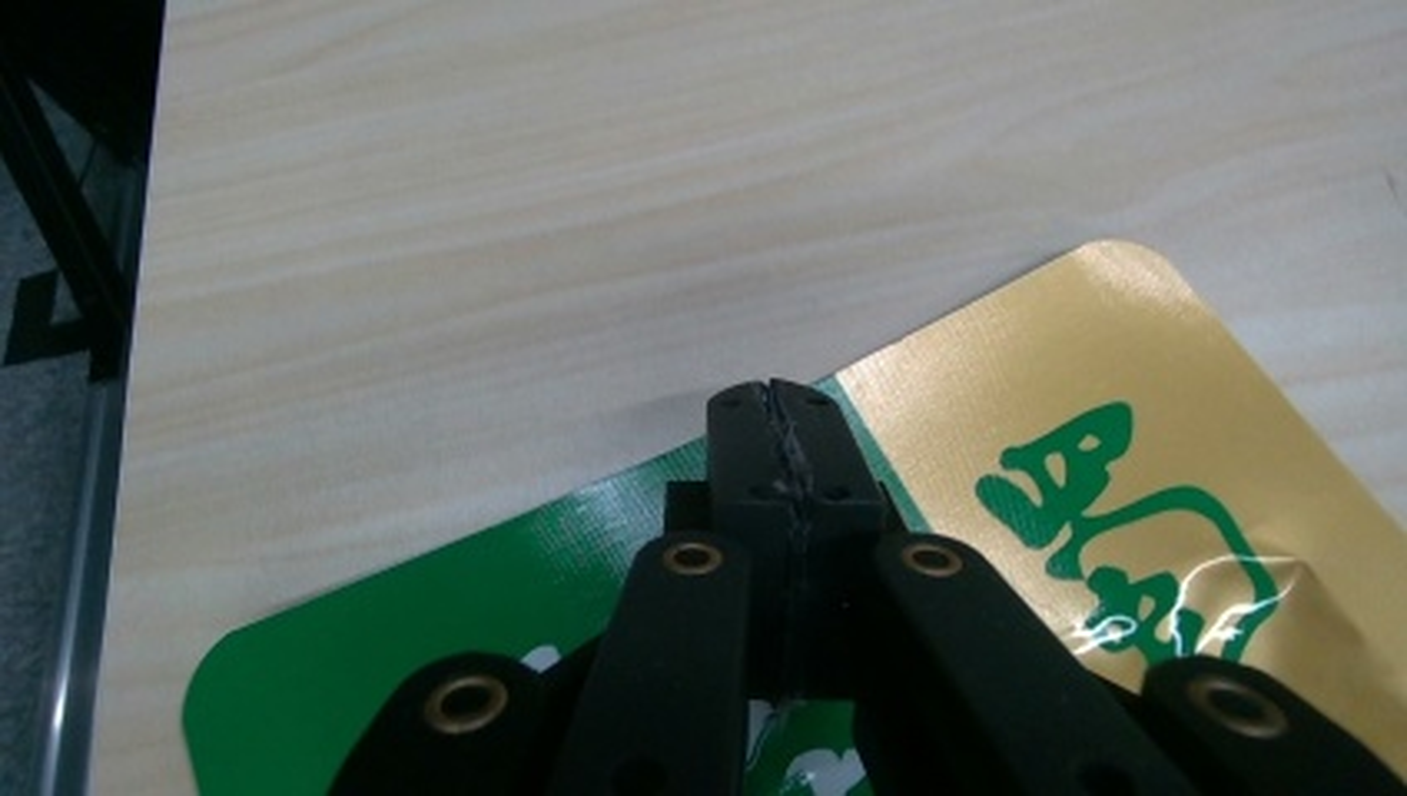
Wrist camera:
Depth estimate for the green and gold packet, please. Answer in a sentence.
It's roughly 118 mm from the lens.

